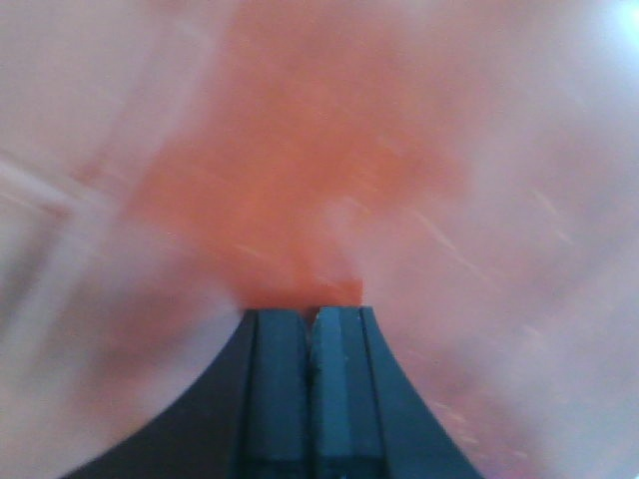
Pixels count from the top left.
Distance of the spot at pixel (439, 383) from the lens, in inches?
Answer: 5.1 in
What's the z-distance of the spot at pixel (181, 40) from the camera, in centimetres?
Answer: 9.3 cm
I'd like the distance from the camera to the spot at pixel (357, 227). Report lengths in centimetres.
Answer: 11.2 cm
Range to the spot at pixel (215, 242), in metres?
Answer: 0.111 m
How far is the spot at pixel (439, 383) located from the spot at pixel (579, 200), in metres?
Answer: 0.057 m
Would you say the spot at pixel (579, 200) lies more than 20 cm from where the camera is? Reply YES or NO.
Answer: NO
